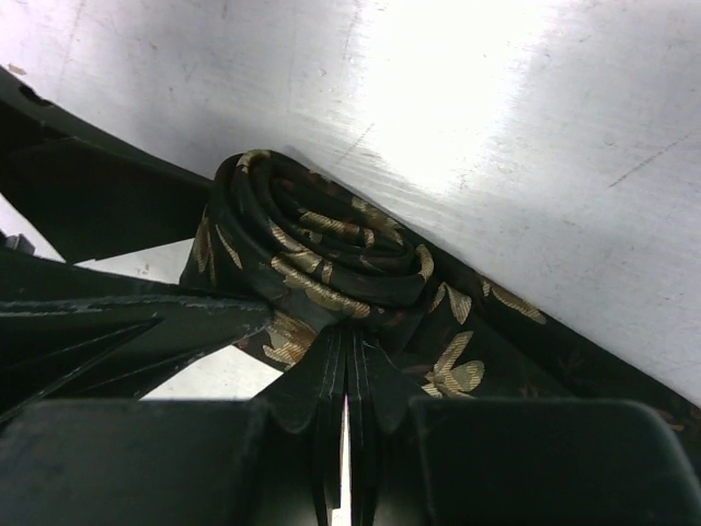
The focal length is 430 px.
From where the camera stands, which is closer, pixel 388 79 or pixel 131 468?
pixel 131 468

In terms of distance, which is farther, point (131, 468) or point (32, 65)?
point (32, 65)

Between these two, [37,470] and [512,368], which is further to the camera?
[512,368]

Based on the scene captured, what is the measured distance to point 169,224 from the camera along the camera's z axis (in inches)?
6.60

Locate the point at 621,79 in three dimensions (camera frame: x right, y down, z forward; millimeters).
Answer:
(74, -49, 116)

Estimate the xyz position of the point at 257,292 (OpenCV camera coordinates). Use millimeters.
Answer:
(-28, 10, 136)

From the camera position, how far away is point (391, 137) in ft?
0.48

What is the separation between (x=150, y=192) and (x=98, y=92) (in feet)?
0.24

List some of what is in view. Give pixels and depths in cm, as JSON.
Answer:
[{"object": "flat strip", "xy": [526, 351], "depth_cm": 14.6}]

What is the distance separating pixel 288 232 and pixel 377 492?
88 millimetres

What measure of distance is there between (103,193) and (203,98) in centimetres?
5.4

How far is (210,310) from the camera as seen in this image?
12.8 centimetres

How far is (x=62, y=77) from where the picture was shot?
19.7cm

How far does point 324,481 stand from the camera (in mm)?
51

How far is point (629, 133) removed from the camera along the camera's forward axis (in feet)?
0.39

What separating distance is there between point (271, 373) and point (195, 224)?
0.09m

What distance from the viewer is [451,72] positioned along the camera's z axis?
0.13m

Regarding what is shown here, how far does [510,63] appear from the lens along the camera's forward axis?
12.5cm
